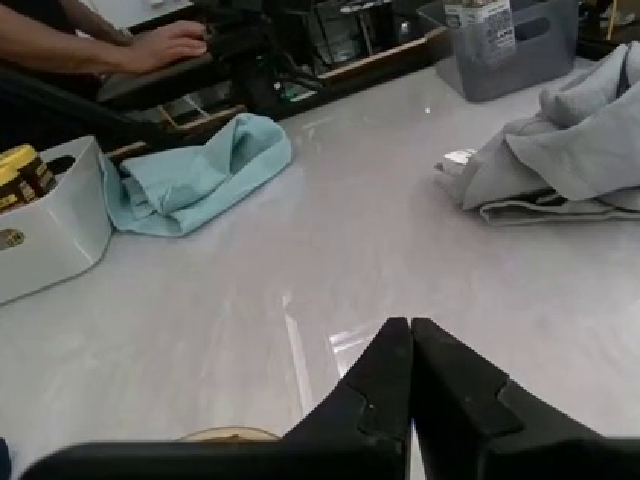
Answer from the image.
(1) Tell me the distance from the viewpoint to the surface at <261, 150>.
Solution: 55.5cm
(2) Tell me the distance from the viewpoint to the surface at <592, 246>.
Solution: 29.2cm
(3) Tell me the distance from the viewpoint to the surface at <297, 317>.
Solution: 33.2cm
(4) Tell me the distance from the viewpoint to the surface at <526, 326>.
Solution: 25.9cm
(5) Tell me the distance from the viewpoint to the surface at <540, 418>.
Solution: 6.0cm
